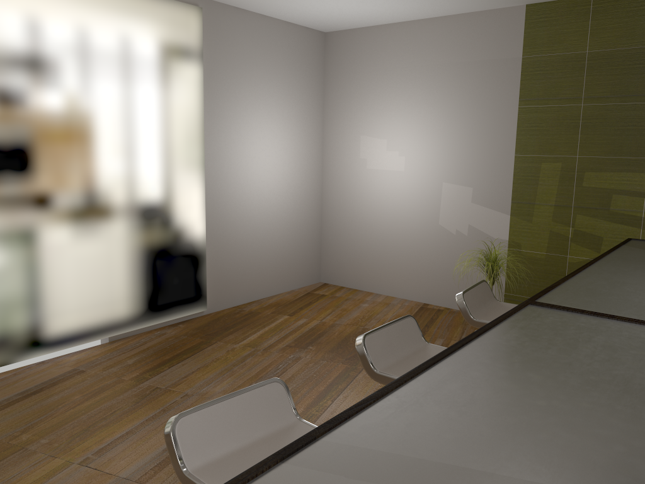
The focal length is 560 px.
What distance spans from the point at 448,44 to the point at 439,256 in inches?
78.4

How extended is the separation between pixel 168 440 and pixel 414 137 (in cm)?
457

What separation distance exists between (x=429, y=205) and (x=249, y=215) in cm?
176

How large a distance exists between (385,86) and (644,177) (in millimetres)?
2507

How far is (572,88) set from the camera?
457cm

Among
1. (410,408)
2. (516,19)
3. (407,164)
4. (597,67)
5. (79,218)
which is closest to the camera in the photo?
(410,408)

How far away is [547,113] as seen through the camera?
15.5 ft

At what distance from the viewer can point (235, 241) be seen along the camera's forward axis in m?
5.31

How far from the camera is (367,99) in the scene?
5.78 meters

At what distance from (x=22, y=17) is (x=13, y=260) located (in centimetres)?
157

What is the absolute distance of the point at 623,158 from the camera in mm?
4402

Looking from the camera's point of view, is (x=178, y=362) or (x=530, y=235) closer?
(x=178, y=362)

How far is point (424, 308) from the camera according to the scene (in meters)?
5.46

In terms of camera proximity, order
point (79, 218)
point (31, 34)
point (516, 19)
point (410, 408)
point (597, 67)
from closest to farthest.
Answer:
1. point (410, 408)
2. point (31, 34)
3. point (79, 218)
4. point (597, 67)
5. point (516, 19)

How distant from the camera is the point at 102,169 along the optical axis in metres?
4.13

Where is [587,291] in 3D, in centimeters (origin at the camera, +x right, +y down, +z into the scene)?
(77, 14, 162)

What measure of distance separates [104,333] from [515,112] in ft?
12.7

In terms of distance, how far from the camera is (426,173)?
215 inches

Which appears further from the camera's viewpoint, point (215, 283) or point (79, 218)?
point (215, 283)

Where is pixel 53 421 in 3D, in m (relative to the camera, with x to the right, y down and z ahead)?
(-1.49, 1.00, 3.10)

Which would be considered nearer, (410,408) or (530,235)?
(410,408)

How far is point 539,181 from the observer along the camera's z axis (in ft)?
15.8

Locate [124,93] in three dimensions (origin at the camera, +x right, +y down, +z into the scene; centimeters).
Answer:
(-149, -111, 420)
